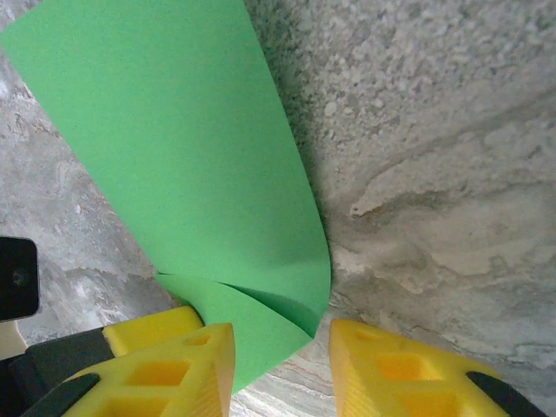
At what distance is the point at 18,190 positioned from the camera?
0.31m

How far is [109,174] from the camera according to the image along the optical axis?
126mm

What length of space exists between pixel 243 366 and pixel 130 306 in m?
0.14

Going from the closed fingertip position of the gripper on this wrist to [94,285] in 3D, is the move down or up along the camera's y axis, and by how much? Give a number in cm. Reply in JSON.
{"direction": "down", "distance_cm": 2.8}

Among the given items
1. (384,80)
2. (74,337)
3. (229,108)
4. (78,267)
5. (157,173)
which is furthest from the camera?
(78,267)

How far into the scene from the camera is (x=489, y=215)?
60mm

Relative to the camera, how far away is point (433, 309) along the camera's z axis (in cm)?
7.6

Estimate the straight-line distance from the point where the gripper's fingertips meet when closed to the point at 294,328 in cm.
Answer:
2.0

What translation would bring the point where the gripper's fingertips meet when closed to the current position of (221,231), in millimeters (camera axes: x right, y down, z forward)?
(-20, -28, 17)

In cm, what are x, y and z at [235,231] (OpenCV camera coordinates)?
(-1.3, 0.7, 10.6)

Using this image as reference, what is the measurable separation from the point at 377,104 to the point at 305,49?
0.02m

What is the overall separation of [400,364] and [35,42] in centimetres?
13.3

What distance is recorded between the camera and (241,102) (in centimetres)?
8.1

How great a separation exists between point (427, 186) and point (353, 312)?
44mm

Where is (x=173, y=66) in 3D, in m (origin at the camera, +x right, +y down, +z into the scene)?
(-0.026, -0.035, 0.084)

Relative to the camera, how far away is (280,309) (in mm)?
112

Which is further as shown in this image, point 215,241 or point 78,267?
point 78,267

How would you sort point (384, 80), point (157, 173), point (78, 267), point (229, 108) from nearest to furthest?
point (384, 80), point (229, 108), point (157, 173), point (78, 267)

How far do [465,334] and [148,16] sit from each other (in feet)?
0.34

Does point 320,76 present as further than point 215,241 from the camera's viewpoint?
No

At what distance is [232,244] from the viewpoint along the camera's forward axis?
111 millimetres

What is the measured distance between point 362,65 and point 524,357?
0.07 metres

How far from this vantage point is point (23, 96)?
0.19 m

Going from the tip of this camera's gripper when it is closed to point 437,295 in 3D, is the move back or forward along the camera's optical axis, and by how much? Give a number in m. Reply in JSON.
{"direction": "back", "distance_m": 0.019}

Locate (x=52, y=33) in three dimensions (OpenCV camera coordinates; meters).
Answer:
(-0.065, -0.051, 0.097)

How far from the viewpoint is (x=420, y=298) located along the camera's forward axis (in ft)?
0.25

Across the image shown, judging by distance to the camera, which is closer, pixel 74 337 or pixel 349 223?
pixel 349 223
